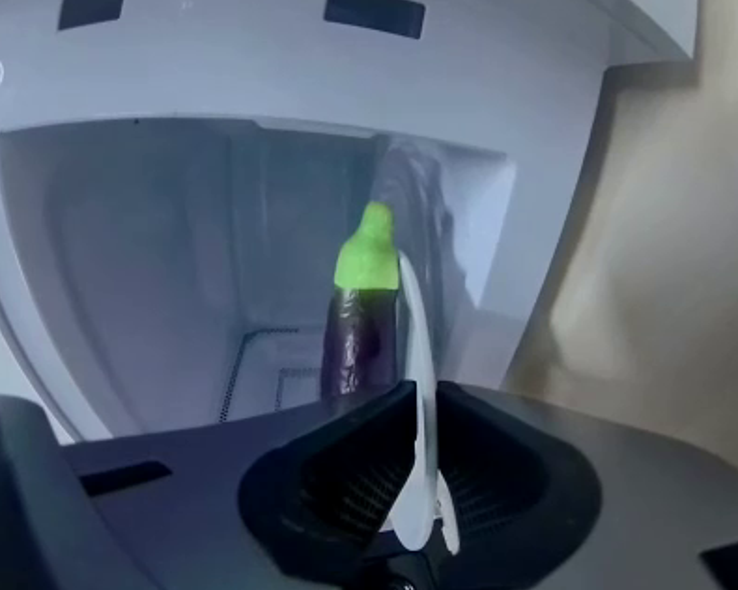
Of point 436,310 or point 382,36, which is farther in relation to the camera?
point 436,310

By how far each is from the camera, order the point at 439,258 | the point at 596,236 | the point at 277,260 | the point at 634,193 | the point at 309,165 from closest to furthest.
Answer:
the point at 634,193 → the point at 596,236 → the point at 439,258 → the point at 309,165 → the point at 277,260

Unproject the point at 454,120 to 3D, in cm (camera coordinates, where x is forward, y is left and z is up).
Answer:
(6.8, -2.4, 5.0)

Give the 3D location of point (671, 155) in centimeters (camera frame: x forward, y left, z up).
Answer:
(5.4, -10.2, 4.4)

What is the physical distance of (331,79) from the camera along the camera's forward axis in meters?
0.06

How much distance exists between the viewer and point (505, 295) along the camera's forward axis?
0.11 meters

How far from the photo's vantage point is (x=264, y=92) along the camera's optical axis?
59 millimetres

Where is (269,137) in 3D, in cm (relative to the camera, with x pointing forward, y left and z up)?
(29.5, 12.2, 17.9)

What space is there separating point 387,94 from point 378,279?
0.07 m

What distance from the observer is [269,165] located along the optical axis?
0.31 m

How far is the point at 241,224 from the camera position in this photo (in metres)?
0.34

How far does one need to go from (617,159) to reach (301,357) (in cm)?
40.3

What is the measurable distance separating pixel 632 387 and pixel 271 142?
1.236 feet

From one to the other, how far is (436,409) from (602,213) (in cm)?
10.5

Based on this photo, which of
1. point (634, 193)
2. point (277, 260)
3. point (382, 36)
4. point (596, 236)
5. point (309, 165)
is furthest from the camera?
point (277, 260)

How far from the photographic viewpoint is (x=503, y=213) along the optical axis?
90mm

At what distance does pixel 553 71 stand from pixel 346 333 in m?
0.13

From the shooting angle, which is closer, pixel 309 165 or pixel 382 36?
pixel 382 36

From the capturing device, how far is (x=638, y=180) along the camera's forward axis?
0.229 feet

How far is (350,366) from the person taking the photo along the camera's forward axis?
129 mm

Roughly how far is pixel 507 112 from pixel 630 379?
0.365ft

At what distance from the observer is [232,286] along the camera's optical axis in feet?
1.20

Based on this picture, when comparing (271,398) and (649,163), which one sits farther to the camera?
(271,398)
